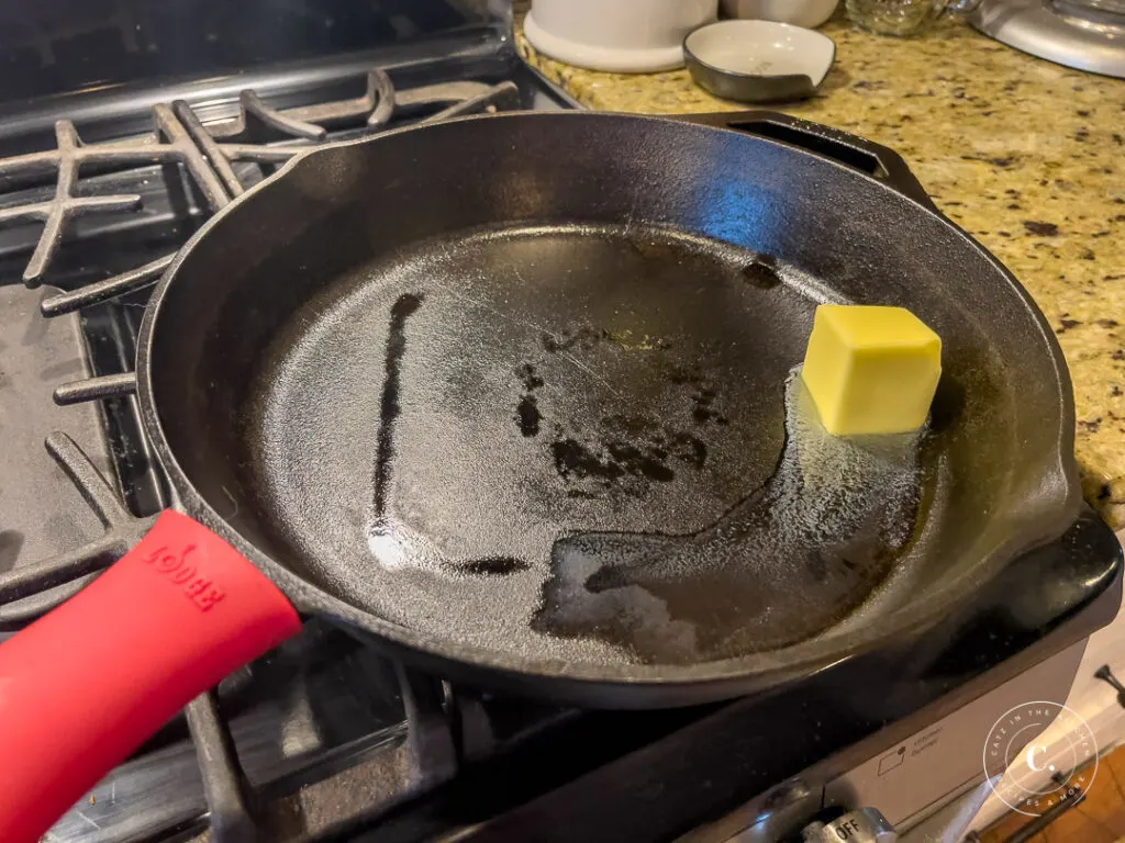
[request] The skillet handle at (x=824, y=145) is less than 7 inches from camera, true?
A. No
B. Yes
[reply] A
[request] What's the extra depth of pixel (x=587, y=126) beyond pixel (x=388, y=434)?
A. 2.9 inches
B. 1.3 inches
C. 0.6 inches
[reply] A
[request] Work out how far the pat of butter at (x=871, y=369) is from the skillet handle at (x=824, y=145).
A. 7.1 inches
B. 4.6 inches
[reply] B
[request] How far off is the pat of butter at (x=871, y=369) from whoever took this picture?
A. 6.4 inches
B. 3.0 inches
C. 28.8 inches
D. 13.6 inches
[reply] D
